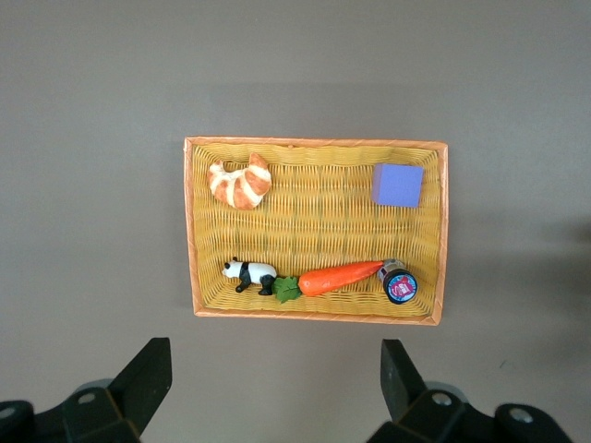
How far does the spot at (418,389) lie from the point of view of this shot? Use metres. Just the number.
0.114
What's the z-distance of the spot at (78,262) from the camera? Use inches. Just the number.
25.0
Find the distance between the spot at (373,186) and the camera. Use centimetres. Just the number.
57.7
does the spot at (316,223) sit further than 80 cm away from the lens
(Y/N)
N
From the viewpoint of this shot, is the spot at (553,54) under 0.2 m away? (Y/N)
N
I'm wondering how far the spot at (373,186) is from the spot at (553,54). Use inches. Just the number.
13.6
